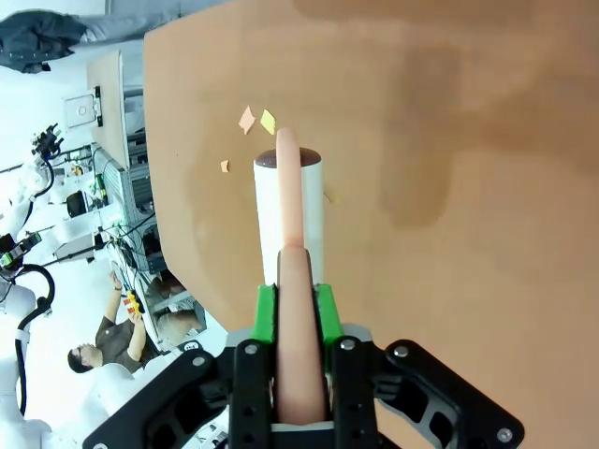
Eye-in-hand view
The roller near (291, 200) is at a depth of 17 cm.
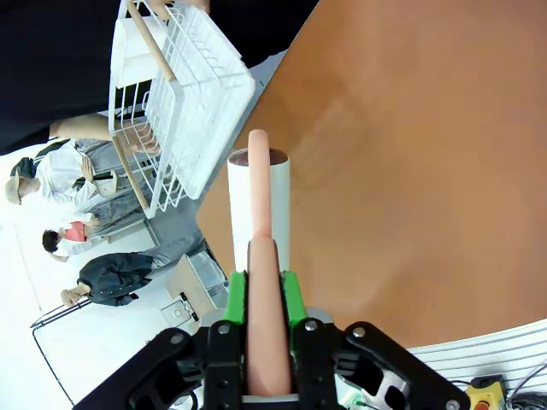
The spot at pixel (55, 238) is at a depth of 267 cm.
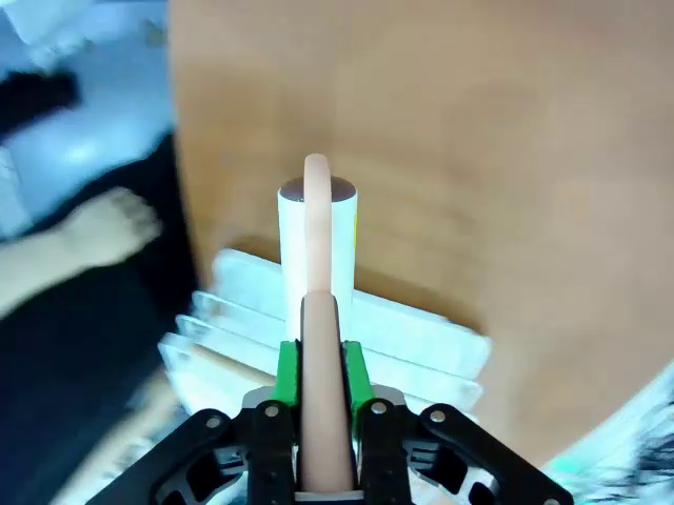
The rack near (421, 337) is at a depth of 40 cm.
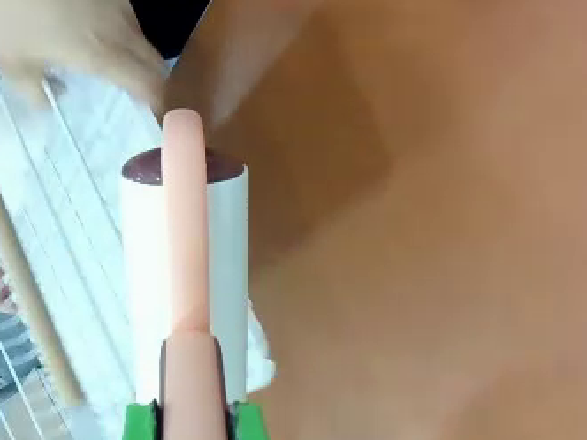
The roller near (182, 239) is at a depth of 18 cm.
